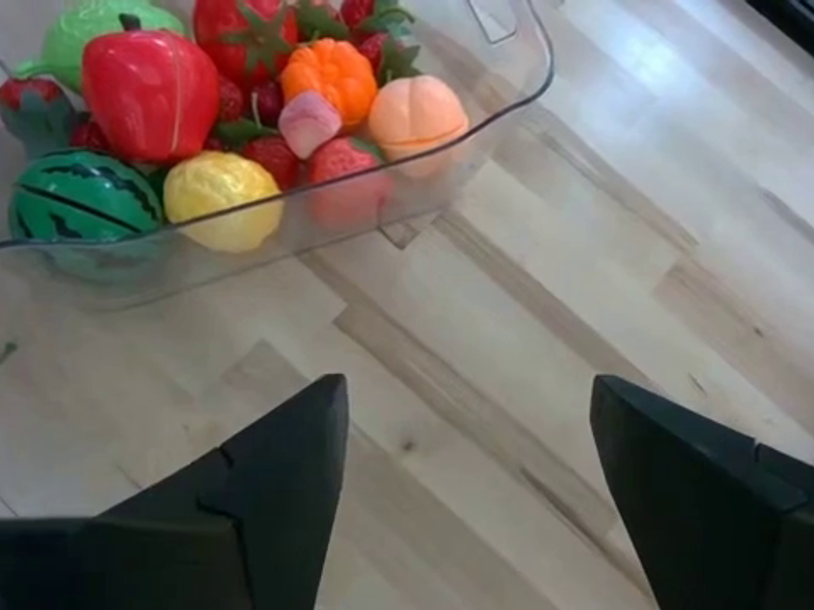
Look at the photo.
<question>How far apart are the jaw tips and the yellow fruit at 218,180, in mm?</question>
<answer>197</answer>
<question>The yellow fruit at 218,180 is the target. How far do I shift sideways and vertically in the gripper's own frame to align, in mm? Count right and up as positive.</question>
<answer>[-110, 20]</answer>
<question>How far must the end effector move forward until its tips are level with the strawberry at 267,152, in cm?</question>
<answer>19.8</answer>
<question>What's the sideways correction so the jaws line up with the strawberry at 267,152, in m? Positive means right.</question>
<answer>-0.097</answer>
